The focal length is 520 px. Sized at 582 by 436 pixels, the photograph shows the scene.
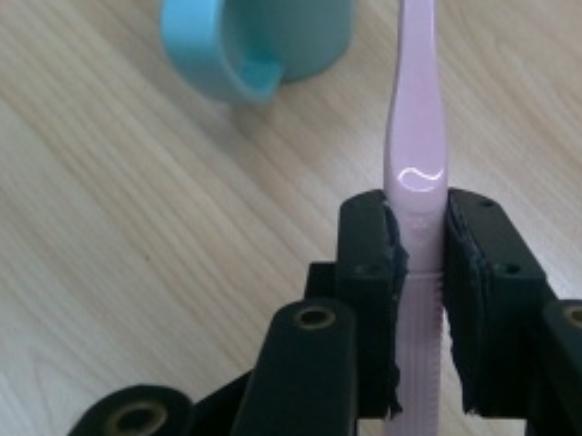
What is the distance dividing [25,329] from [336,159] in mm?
144

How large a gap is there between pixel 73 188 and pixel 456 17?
0.614 feet

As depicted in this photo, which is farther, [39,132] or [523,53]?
[39,132]

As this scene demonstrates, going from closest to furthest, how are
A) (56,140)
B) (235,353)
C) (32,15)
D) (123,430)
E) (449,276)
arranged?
(123,430)
(449,276)
(235,353)
(56,140)
(32,15)

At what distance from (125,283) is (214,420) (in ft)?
0.562

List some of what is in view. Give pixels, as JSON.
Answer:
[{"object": "toothbrush", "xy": [415, 142]}]

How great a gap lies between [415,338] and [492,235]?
0.023 m

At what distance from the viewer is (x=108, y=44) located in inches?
10.17

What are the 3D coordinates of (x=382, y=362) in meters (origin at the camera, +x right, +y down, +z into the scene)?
(0.013, 0.021, 0.075)

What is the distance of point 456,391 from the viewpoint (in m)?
0.191

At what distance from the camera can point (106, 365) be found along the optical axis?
219 mm

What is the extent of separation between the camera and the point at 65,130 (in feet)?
0.819

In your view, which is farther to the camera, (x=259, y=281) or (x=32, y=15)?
(x=32, y=15)

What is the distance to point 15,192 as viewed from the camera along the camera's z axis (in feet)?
0.808

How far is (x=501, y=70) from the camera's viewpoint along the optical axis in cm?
21.9

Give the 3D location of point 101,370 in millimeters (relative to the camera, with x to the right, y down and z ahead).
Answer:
(-73, 60, 219)

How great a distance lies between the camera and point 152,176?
0.236m

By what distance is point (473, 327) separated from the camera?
0.244 feet
